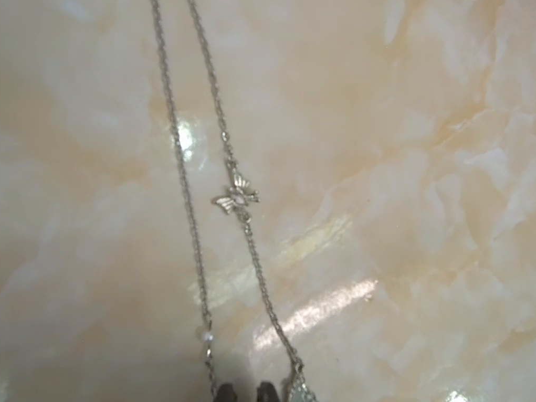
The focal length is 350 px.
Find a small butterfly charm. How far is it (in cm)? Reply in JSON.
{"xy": [240, 196], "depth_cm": 10.3}
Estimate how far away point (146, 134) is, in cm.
9.5
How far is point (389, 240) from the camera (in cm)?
11.8
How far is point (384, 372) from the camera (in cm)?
11.6
